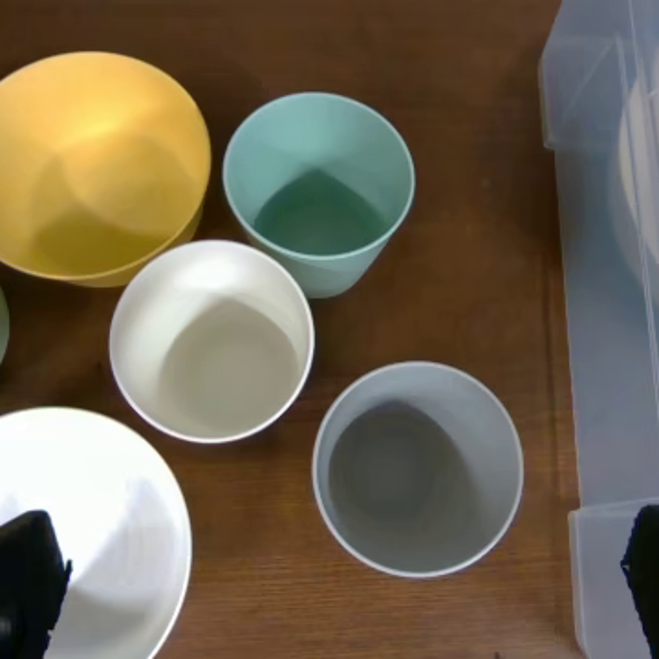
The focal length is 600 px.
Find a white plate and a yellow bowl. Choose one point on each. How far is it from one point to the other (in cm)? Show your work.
White plate: at (50, 458), depth: about 26.8 cm
Yellow bowl: at (83, 145), depth: about 32.8 cm
Difference in the image plane: about 16.1 cm
Depth difference = 32.8 - 26.8 = 6.0 cm
Total distance = sqrt(difference in the image plane^2 + depth difference^2) = sqrt(16.1^2 + 6.0^2) = 17.2 cm
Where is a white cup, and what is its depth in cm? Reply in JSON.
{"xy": [213, 321], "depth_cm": 29.4}
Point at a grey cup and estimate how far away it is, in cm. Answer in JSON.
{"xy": [416, 454], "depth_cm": 29.3}
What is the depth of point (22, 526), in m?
0.086
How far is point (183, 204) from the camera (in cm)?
32.2
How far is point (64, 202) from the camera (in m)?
0.319
